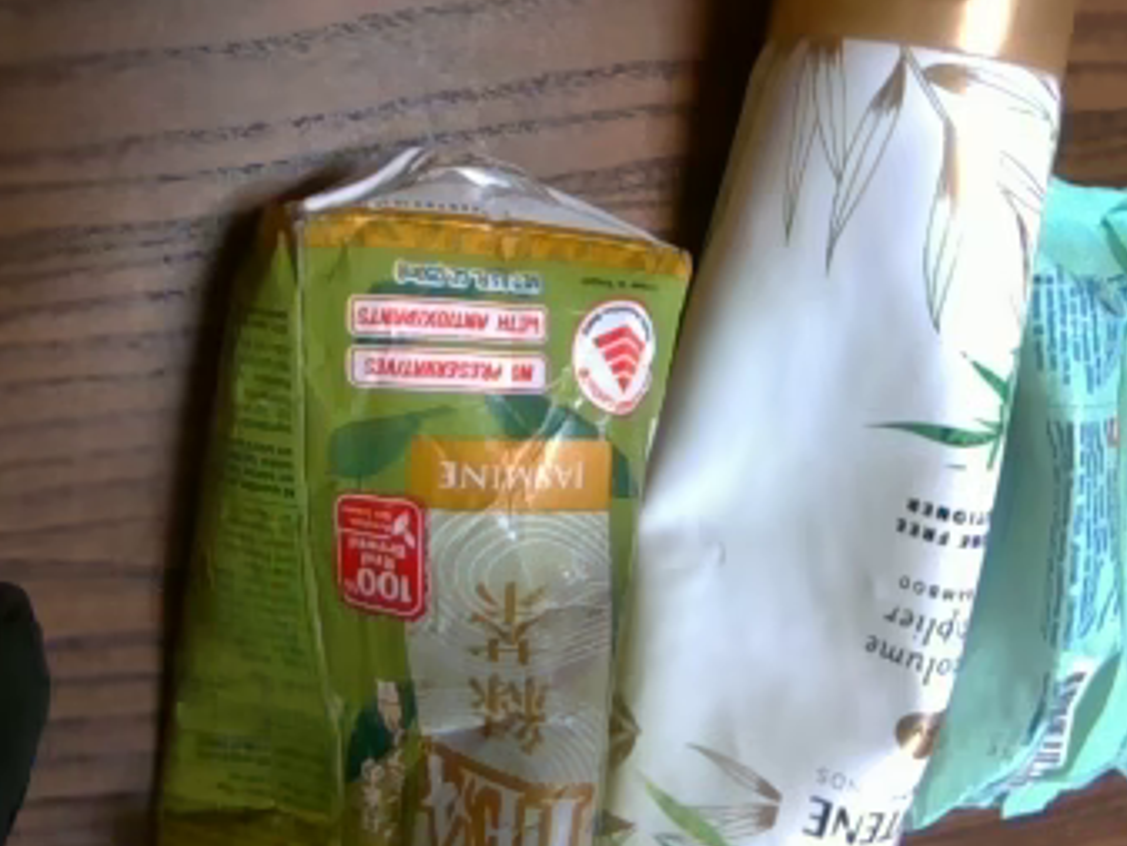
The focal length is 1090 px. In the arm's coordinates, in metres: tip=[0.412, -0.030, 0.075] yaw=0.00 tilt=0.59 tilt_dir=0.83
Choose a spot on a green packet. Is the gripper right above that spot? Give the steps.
Green packet: at (453, 305)
Going straight down, the gripper lands at: (457, 535)
Error right in the picture ≈ 0.000 m
Error up in the picture ≈ 0.028 m
Picture right, in the arm's axes = (cos(yaw), sin(yaw)) = (cos(0.00), sin(0.00)) = (1.000, 0.000)
Picture up, in the arm's axes = (-sin(yaw), cos(yaw)) = (0.000, 1.000)
Move = error right × picture right + error up × picture up = 0.000 × (1.000, 0.000) + 0.028 × (0.000, 1.000) = (0.000, 0.028) m
New position = tip + move = (0.412, -0.030) + (0.000, 0.028) = (0.412, -0.002) m
Distance to move = √(0.000² + 0.028²) = 0.028 m
Lined up (within 0.02 m)? 0.028 ≥ 0.02, so no
